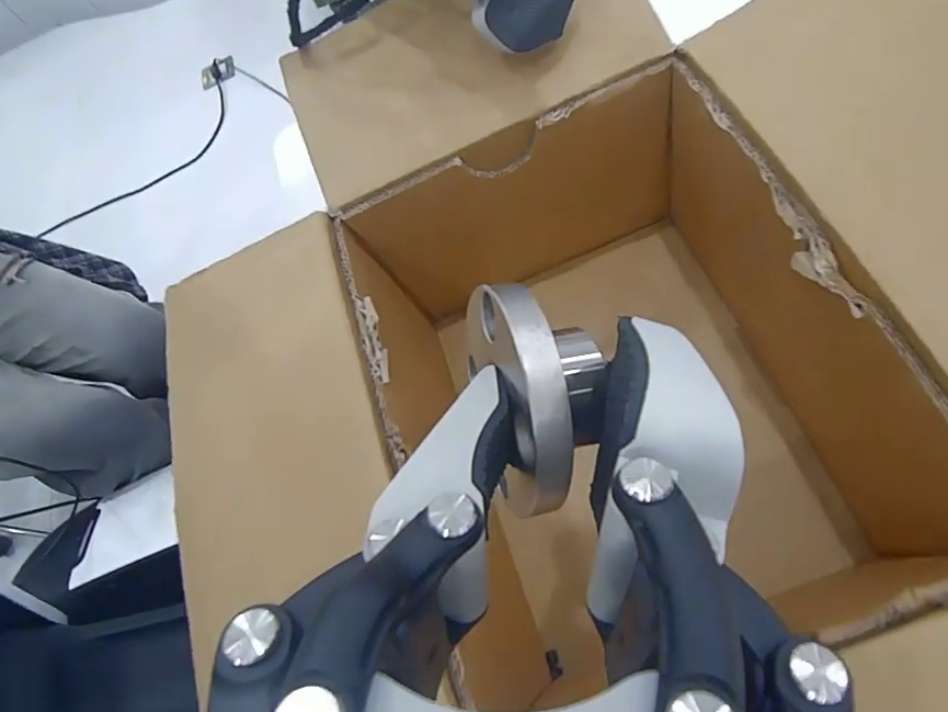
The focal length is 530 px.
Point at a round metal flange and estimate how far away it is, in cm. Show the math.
Position in the image: (510, 334)
Endpoints: (494, 285), (553, 509)
Size in pixels = √((553 - 494)² + (509 - 285)²) = 232 px
Actual size ≈ 5.4 cm
Depth = focal length · actual size / size in pixels = 530 · 5.4 / 232 = 12.3 cm
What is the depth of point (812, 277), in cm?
24.5
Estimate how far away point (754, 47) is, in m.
0.274
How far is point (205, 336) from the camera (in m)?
0.303
